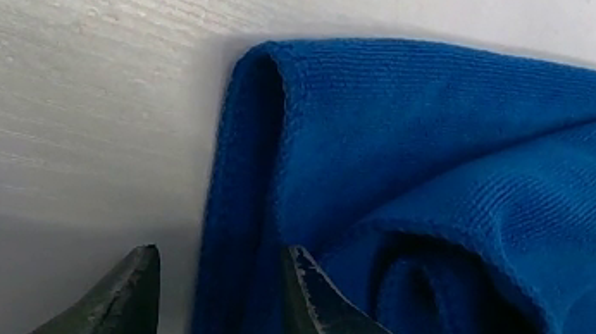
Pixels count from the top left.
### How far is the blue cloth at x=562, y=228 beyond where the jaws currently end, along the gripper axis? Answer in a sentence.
Looking down the gripper's axis, the fingertips are behind the blue cloth by 1.6 centimeters.

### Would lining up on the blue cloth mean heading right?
yes

